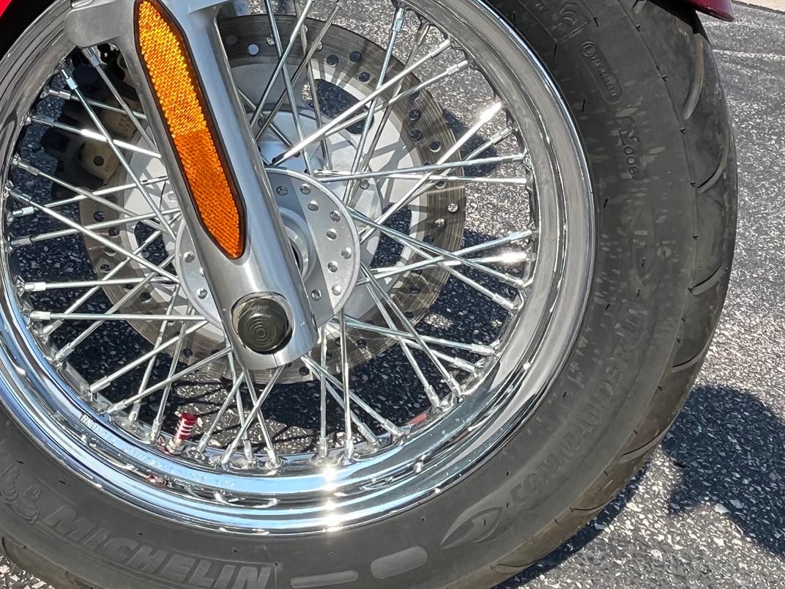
1. In this picture, how far from the camera is the brake rotor at (337,153)?
A) 105.7 cm
B) 193.0 cm
C) 57.9 cm
A
2. The wheel reflector lens at (187,124): less than 190 cm from camera?
A) Yes
B) No
A
3. How much is the distance from the wheel reflector lens at (187,124) to the spot at (607,324)?
A) 30.9 cm
B) 63.6 cm
A
